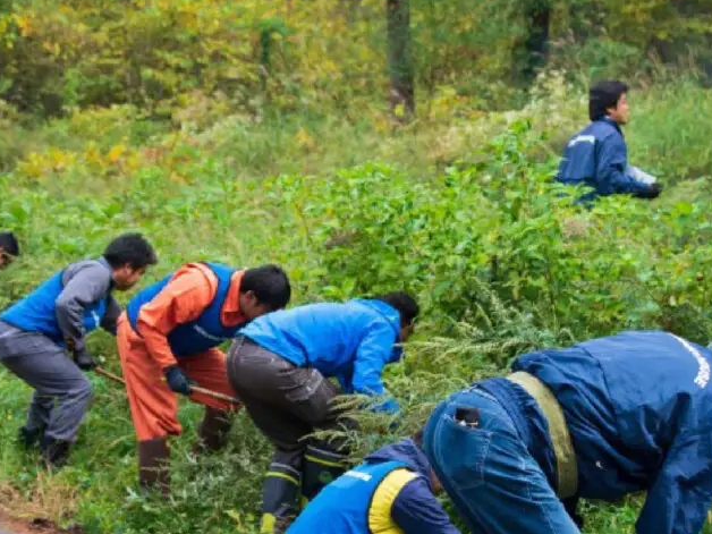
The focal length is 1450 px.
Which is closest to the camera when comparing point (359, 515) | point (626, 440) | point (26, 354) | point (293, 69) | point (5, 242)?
point (626, 440)

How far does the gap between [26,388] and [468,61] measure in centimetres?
1234

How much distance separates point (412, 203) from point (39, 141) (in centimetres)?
1406

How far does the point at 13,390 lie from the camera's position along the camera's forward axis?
12371 millimetres

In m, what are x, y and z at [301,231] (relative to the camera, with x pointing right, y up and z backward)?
(-0.45, 0.29, -12.19)

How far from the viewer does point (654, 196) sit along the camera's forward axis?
1069 centimetres

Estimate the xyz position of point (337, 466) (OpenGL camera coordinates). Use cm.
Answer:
(-11, -117, -849)

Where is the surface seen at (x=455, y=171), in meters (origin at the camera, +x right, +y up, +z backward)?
(0.67, 0.64, -9.76)

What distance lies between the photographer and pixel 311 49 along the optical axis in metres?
24.8

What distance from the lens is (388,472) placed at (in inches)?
250

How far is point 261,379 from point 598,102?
150 inches

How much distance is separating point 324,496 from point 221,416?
3.66 m

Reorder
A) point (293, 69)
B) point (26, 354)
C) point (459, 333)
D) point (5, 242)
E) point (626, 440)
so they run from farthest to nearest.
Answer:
point (293, 69)
point (5, 242)
point (26, 354)
point (459, 333)
point (626, 440)

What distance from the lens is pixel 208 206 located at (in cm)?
1423

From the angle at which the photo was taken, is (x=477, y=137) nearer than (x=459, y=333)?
No

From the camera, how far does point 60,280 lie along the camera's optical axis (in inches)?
433

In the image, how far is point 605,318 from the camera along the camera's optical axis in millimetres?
8687

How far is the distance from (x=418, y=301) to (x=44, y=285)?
10.4ft

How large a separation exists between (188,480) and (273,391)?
139cm

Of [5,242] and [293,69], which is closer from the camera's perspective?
[5,242]

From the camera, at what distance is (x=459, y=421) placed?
486 centimetres

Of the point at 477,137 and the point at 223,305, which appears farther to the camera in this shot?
the point at 477,137

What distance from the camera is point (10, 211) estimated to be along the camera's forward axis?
14869 millimetres
